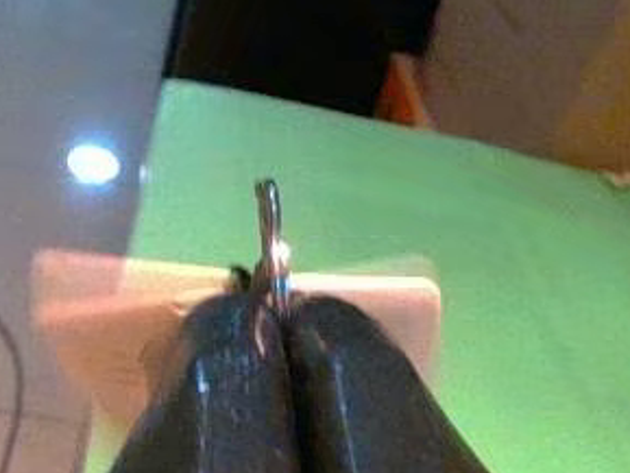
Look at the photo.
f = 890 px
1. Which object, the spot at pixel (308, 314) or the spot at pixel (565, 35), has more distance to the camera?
the spot at pixel (565, 35)
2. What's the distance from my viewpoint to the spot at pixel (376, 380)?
about 76 mm
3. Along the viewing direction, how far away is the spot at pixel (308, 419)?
about 74 mm
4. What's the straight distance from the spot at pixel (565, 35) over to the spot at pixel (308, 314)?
about 641 mm
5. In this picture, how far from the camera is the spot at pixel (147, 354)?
about 117 mm
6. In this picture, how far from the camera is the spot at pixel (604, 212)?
about 622 mm
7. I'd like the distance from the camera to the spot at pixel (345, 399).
about 73 mm
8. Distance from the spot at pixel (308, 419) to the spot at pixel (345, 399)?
about 4 mm
